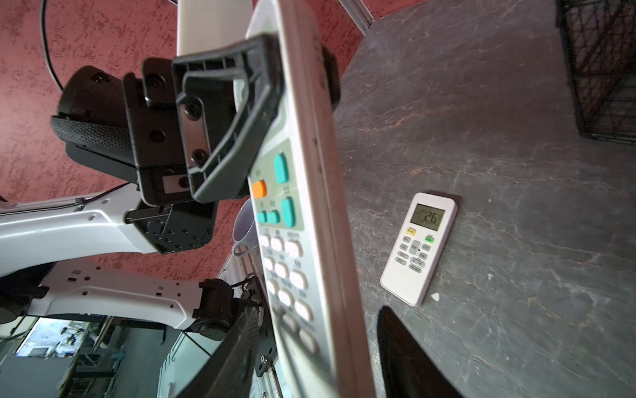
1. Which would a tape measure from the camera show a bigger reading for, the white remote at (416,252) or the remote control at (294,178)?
the white remote
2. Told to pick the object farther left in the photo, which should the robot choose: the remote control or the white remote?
the remote control
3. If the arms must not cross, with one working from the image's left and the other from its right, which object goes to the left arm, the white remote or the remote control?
the remote control
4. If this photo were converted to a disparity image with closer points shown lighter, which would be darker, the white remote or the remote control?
the white remote
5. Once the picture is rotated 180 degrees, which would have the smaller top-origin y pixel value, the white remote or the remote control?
the white remote
